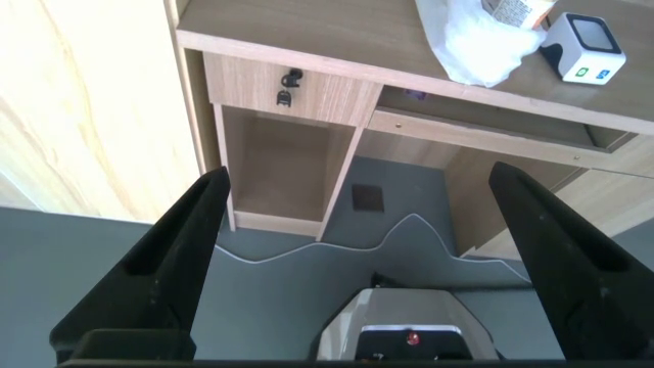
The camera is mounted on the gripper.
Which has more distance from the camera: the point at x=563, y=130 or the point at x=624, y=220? the point at x=624, y=220
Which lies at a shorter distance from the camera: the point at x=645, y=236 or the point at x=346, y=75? the point at x=346, y=75
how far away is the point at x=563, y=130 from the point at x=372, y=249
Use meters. 0.640 m
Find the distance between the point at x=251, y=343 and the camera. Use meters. 0.913 m
